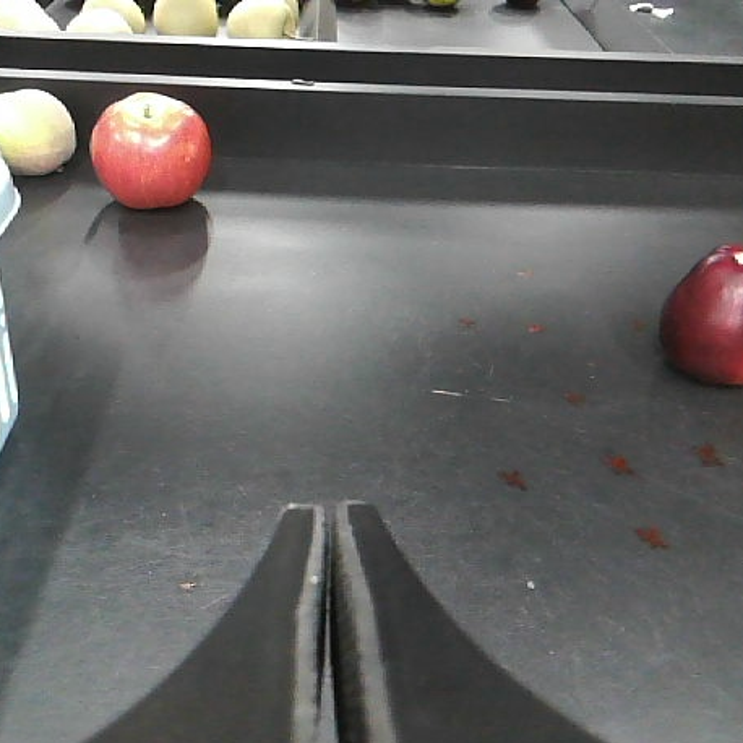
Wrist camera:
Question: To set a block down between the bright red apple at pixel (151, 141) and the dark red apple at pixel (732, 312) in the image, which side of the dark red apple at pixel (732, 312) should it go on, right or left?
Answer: Left

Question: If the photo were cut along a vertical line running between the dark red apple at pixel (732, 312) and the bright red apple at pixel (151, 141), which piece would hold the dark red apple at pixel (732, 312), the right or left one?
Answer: Right

